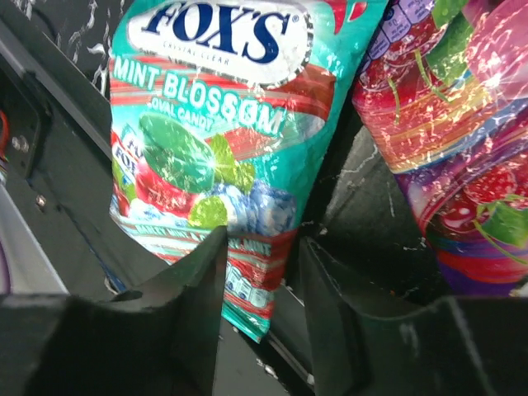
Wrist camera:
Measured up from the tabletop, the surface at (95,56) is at 0.0 cm.
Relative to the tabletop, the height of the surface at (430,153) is 1.9 cm.
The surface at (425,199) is 1.6 cm above the tabletop.
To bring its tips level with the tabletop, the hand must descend 1.6 cm.
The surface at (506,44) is 2.7 cm above the tabletop.
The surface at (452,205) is 1.9 cm above the tabletop.
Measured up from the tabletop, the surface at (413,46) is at 2.1 cm.
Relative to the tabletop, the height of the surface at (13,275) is 0.0 cm.
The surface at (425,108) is 2.0 cm above the tabletop.
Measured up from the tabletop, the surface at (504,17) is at 2.7 cm.
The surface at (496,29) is 2.7 cm above the tabletop.
